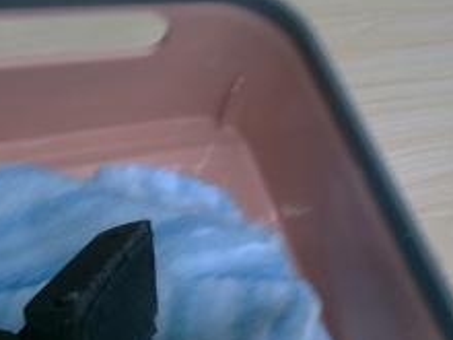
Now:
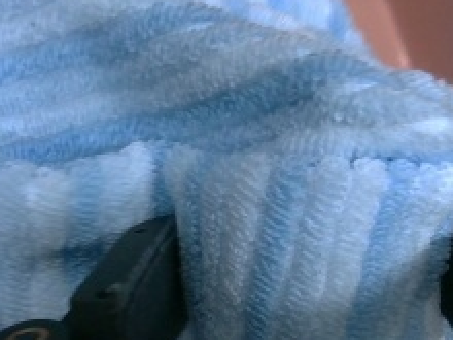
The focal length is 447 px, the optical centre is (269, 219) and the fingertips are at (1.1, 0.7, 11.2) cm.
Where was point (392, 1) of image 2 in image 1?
[264, 174]
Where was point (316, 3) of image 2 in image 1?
[208, 194]
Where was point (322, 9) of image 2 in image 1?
[212, 197]
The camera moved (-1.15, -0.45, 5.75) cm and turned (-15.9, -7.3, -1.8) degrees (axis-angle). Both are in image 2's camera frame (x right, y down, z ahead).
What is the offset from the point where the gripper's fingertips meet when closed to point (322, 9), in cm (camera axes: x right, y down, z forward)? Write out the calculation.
Same point in image 1: (212, 197)
Lens distortion: small
Without the rotation = (212, 197) rotated by (15.9, 7.3, 1.8) degrees = (271, 67)
Shift in y = 67 - 9 = 58 px
Pixels from centre = 67 - 219 = -152 px
Depth = (focal length * move down - pixels from centre * move ahead) / shift = (447 * (-0.45) - (-152) * 5.75) / 58 = (-201.15 - (-874)) / 58 = 672.85 / 58 = 11.6 cm
Right of the camera = (x - centre x) * depth / focal length = (322 - 269) * 11.6 / 447 = 1.4 cm
Down from the camera = (y - centre y) * depth / focal length = (9 - 219) * 11.6 / 447 = -5.4 cm
Offset = (right, down, depth) - fingertips = (1.4, -5.4, 11.6) - (1.1, 0.7, 11.2) = (0.3, -6.1, 0.4) cm
Between the fingers? no
